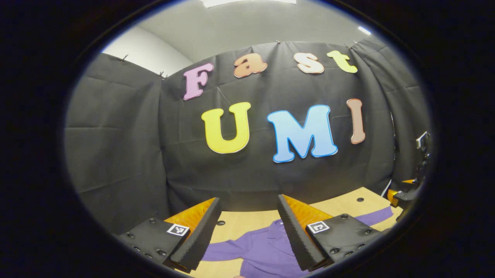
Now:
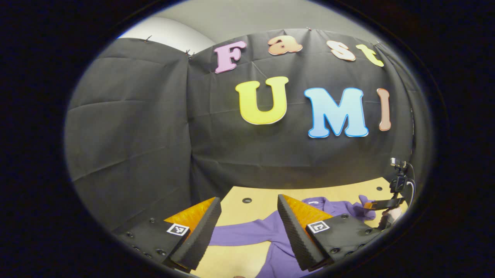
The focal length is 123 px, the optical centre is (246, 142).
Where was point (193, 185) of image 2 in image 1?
[172, 209]
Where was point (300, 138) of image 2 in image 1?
[266, 164]
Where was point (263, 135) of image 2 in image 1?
[228, 163]
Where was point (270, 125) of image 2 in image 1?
[235, 153]
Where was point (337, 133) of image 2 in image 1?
[303, 156]
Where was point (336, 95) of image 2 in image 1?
[300, 115]
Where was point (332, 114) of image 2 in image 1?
[296, 137]
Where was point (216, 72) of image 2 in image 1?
[185, 98]
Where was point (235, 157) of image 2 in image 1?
[205, 184]
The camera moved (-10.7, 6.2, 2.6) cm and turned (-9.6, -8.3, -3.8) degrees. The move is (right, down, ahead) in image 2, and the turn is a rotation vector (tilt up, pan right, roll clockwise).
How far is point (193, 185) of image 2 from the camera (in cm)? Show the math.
In image 1: (172, 209)
Lens distortion: too large to triangulate
Estimated depth ≈ 105.7 cm
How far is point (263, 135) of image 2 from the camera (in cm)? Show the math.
In image 1: (228, 163)
Lens distortion: small
Without the rotation = (228, 163) rotated by (9.6, 8.3, 3.8) degrees = (245, 141)
Parallax in x = 245 - 263 = -18 px
Pixels from centre = 245 - 246 = -1 px
Depth = (focal length × move right - pixels from centre × move ahead) / parallax = (123 × (-10.7) - (-1) × 2.6) / (-18) = (-1316.1 - (-2.6)) / (-18) = -1313.5 / (-18) = 73.0 cm
